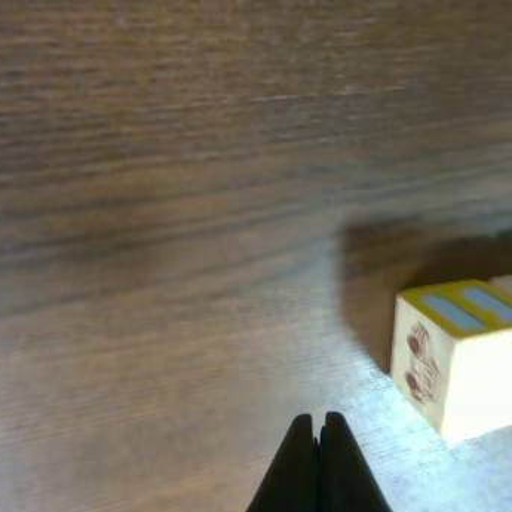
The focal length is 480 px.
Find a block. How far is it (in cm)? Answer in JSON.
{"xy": [468, 333], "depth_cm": 12.0}
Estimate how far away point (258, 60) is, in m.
0.106
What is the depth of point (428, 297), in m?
0.138
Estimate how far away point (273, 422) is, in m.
0.141
